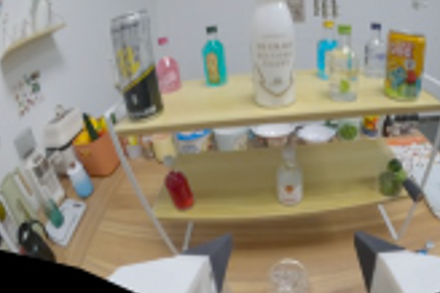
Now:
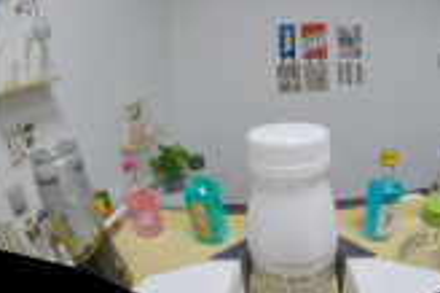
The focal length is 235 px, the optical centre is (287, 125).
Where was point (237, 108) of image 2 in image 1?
hidden
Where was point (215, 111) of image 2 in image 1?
[199, 45]
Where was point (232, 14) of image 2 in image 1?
out of view
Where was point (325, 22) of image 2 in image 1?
out of view
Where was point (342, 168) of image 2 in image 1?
hidden
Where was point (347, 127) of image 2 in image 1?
hidden
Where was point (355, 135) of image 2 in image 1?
hidden
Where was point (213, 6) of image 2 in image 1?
out of view
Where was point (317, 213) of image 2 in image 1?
[280, 12]
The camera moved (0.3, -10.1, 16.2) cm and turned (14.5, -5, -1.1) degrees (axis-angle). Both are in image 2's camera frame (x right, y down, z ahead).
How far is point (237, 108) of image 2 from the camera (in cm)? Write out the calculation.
Match in image 1: hidden, so can't triangulate
Estimated depth ≈ 194.4 cm
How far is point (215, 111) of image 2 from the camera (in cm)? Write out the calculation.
Match in image 1: (199, 45)
Lens distortion: too large to triangulate
Estimated depth ≈ 194.6 cm
